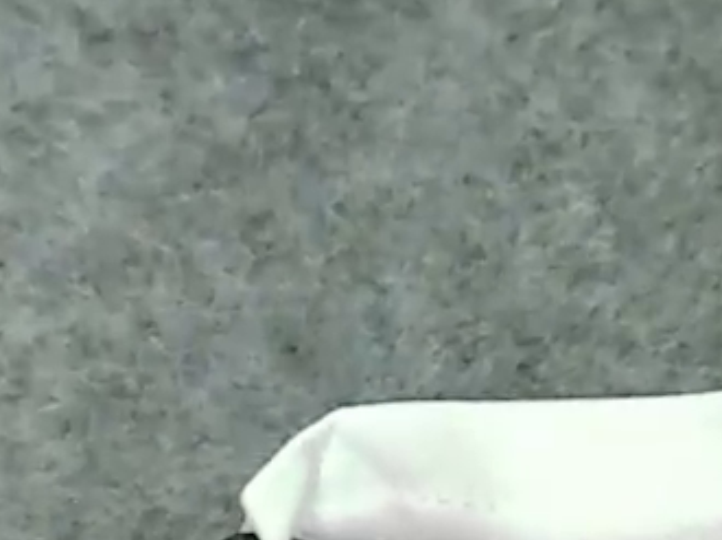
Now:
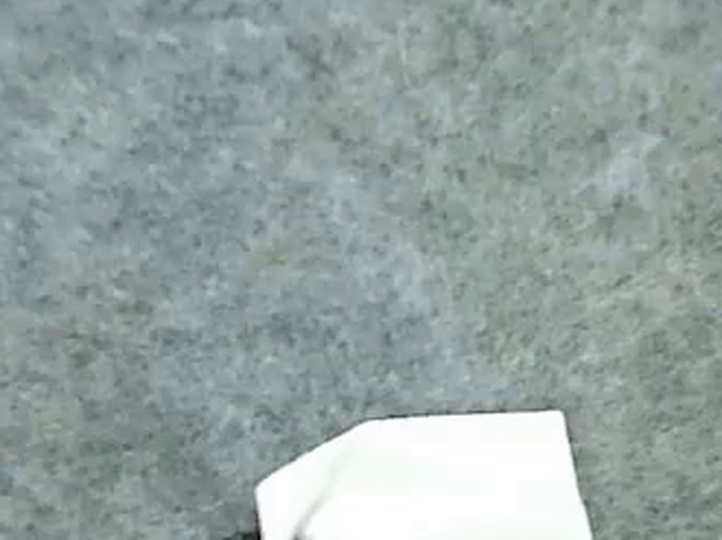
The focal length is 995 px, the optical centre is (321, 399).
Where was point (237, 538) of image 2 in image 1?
moved
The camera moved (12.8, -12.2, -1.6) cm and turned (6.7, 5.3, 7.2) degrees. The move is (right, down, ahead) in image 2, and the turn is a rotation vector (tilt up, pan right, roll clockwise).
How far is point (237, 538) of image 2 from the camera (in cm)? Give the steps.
In image 1: it moved, so can't triangulate
Estimated depth ≈ 12.3 cm
